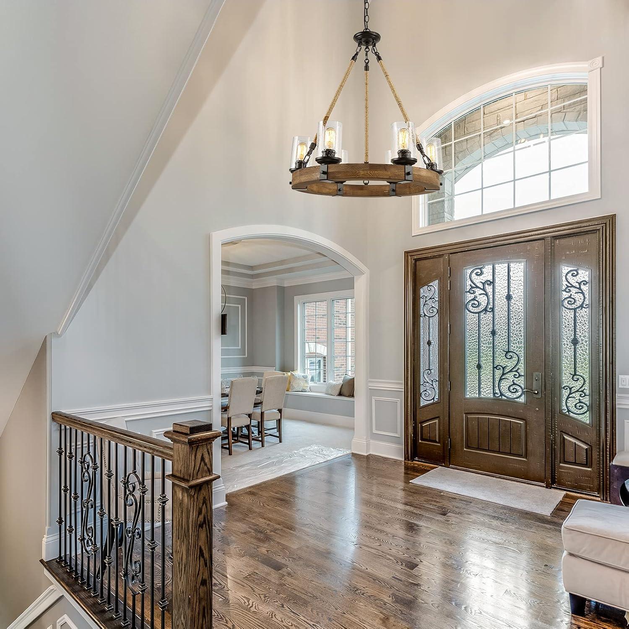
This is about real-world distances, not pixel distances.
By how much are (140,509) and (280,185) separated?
10.7ft

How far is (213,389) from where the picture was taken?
13.0 ft

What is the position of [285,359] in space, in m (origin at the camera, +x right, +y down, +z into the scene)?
(-0.62, 0.94, 9.42)

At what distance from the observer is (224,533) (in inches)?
128

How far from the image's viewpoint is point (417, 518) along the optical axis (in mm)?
3518

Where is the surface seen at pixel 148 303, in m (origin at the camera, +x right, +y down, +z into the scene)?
(-1.32, -0.08, 3.54)

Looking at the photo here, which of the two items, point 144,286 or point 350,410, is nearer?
point 144,286

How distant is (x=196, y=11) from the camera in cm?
150

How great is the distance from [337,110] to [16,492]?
16.4 feet

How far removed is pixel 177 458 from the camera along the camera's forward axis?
1.85 meters

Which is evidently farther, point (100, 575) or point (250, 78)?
point (250, 78)

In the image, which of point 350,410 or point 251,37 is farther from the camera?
point 350,410

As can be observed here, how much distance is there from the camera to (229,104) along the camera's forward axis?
13.4ft

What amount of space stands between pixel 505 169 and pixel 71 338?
4328 millimetres

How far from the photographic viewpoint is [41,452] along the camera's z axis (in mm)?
3111

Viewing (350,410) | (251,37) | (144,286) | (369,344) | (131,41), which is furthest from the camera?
(350,410)

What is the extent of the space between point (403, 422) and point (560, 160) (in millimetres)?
3190

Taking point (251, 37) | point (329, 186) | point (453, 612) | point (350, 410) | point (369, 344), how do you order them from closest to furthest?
1. point (453, 612)
2. point (329, 186)
3. point (251, 37)
4. point (369, 344)
5. point (350, 410)

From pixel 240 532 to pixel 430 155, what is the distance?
9.63 feet

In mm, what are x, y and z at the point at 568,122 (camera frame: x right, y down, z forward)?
(2425, -1833, 4250)

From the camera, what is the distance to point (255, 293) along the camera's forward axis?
9875mm

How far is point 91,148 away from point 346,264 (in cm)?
391

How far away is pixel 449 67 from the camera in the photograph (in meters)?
5.00
